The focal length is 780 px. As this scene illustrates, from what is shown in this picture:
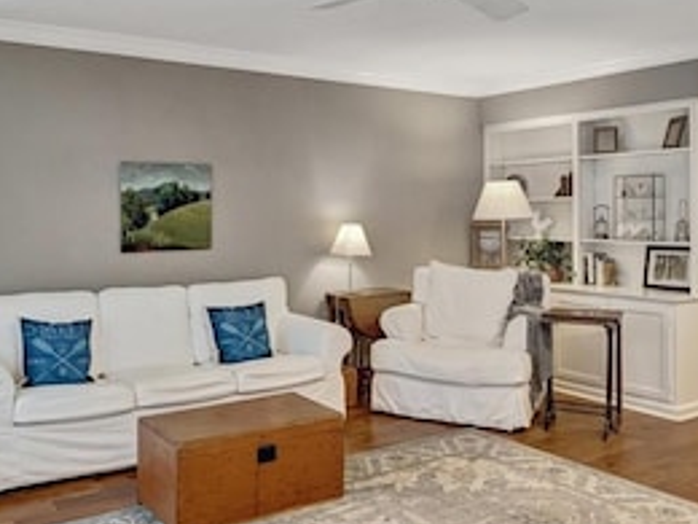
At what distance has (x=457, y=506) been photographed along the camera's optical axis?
11.5ft

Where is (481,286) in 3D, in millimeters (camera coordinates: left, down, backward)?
(-881, 154, -5236)

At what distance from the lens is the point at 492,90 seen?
642 cm

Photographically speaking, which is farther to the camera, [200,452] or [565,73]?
[565,73]

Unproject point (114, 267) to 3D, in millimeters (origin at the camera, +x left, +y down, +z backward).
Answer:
(1460, 28, -4847)

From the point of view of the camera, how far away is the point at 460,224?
21.5 feet

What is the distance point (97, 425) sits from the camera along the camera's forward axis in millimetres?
3890

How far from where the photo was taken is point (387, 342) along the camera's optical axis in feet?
17.0

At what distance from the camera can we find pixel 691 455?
432cm

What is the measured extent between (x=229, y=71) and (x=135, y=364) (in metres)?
2.03

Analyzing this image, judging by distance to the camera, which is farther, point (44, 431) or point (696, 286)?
point (696, 286)

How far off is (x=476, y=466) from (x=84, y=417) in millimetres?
1977

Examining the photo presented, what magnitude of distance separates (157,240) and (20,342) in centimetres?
113

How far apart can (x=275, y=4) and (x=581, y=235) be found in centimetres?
311

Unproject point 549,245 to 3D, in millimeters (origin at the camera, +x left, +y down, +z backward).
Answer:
(-1566, -134, -6172)

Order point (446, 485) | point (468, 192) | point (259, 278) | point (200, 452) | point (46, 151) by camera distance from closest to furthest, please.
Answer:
point (200, 452)
point (446, 485)
point (46, 151)
point (259, 278)
point (468, 192)

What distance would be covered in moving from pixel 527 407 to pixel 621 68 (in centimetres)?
245

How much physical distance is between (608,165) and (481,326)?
181cm

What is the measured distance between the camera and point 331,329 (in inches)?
189

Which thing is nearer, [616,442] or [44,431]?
[44,431]

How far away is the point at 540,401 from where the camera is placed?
5.06 meters

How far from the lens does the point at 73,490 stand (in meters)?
3.74

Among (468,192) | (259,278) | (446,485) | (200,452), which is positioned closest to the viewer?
(200,452)
